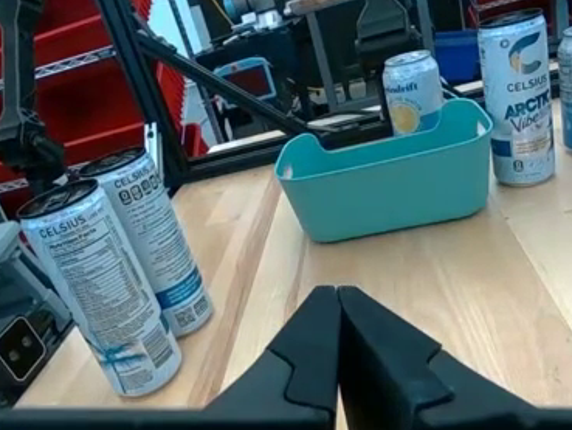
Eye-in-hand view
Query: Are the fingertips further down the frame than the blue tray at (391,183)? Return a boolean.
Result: True.
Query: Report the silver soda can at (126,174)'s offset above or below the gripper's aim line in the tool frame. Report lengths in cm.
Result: 4.4 centimeters down.
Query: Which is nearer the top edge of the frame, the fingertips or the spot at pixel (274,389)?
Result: The fingertips.
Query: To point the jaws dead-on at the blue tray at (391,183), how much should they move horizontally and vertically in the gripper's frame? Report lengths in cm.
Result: 8.2 centimeters to the right; 7.6 centimeters down.
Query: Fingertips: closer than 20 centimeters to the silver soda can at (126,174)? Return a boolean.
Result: False
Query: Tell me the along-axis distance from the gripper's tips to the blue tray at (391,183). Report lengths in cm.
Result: 33.8 centimeters.
